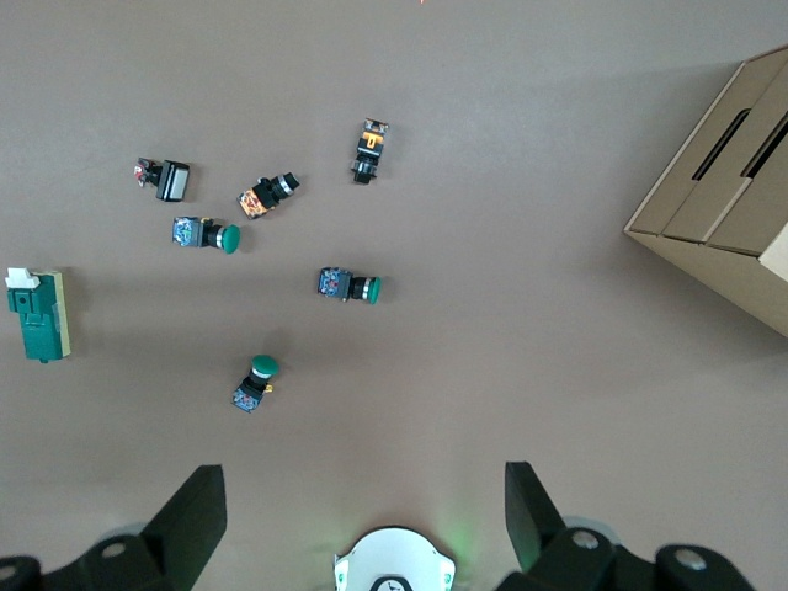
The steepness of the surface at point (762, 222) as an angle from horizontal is 89°.
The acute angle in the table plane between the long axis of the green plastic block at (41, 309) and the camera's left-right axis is 89°.
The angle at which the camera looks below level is 77°.
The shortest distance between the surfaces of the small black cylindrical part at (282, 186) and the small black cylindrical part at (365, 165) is 73 millimeters.
